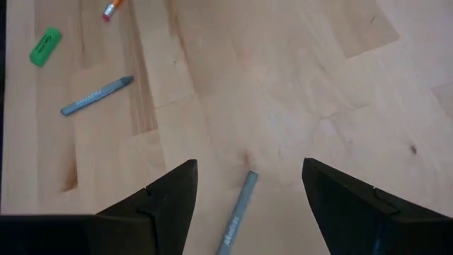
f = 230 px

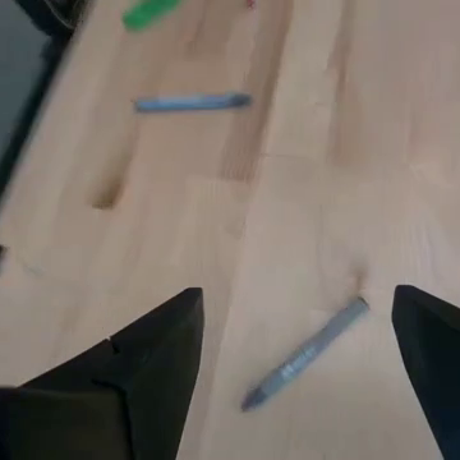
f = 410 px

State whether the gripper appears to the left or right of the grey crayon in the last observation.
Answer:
left
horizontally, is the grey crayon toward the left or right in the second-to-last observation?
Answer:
left
